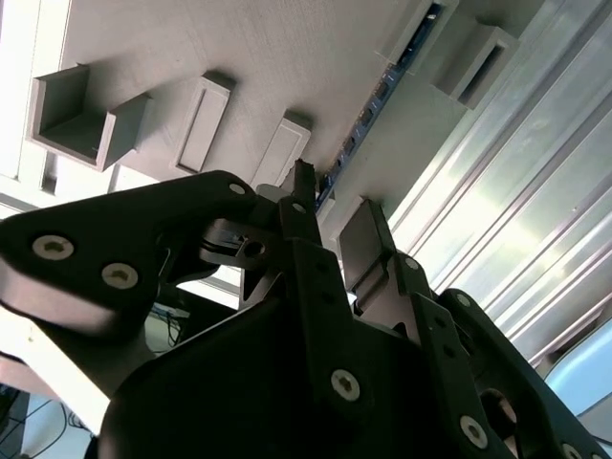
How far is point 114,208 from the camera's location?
0.083 metres

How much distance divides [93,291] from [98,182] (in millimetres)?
207

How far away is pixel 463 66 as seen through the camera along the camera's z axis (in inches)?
7.16

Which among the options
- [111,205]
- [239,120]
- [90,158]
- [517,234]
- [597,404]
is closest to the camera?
[111,205]

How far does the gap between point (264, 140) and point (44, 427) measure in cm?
196.6

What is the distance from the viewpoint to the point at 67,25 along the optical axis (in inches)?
7.49

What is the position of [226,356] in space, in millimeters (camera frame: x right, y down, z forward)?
(-14, 23, 68)

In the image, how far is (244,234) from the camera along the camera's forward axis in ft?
0.352

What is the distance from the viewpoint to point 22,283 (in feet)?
0.204

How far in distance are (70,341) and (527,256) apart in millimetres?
281

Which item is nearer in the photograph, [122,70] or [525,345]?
[122,70]

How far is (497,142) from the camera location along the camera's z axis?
0.735ft

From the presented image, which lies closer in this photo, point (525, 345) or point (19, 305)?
point (19, 305)

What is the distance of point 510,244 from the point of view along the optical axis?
0.855 ft

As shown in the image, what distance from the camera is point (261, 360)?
0.071 m

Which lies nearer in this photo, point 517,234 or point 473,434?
point 473,434

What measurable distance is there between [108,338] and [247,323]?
0.083 ft

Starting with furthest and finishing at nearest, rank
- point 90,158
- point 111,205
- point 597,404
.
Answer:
1. point 597,404
2. point 90,158
3. point 111,205

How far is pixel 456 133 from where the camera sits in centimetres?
22.2

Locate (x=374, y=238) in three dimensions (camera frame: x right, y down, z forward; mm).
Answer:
(25, 4, 139)

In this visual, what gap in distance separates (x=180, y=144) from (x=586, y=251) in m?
0.278

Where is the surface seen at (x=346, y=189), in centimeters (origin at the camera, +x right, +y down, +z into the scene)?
(2.6, -2.3, 23.6)

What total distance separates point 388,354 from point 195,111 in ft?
0.539
